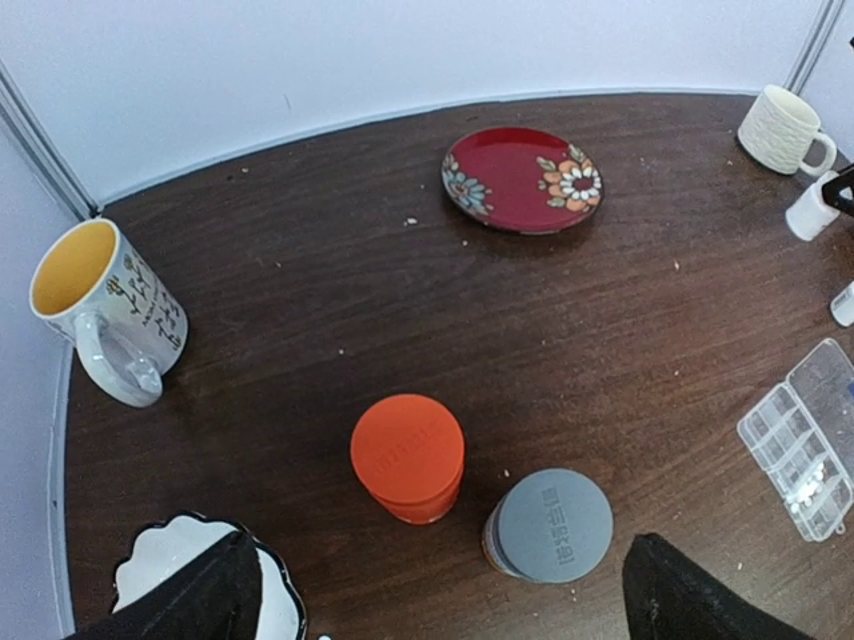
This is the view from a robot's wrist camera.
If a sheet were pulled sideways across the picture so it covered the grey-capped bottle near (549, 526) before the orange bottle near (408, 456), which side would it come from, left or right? right
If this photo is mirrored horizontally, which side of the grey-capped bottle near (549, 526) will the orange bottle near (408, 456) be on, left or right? right
